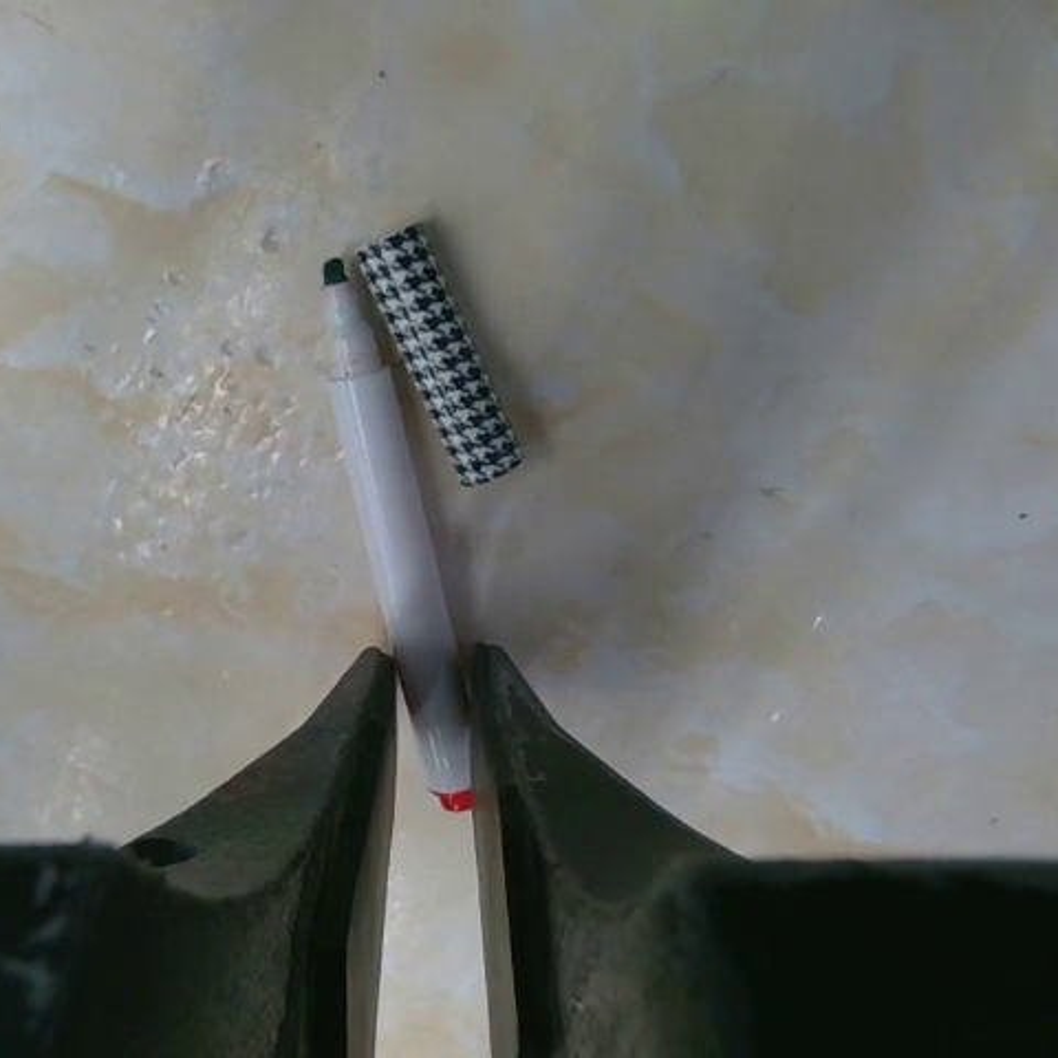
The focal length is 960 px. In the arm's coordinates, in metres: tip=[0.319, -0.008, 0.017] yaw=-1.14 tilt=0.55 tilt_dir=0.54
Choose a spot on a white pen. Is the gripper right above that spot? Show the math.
White pen: pixel (391, 505)
Spot straight below the gripper: (433, 667)
Gap right in the image ~ -0.005 m
Gap up in the image ~ 0.027 m
Image right, in the arm's axes = (cos(yaw), sin(yaw)) = (cos(-1.14), sin(-1.14)) = (0.418, -0.909)
Image up, in the arm's axes = (-sin(yaw), cos(yaw)) = (0.909, 0.418)
Move = gap right * image right + gap up * image up = -0.005 * (0.418, -0.909) + 0.027 * (0.909, 0.418) = (0.022, 0.016) m
Goal = tip + move = (0.319, -0.008) + (0.022, 0.016) = (0.341, 0.008) m
Distance to move = sqrt(0.022**2 + 0.016**2) = 0.027 m
Lined up (within 0.02 m)? 0.027 >= 0.02, so no
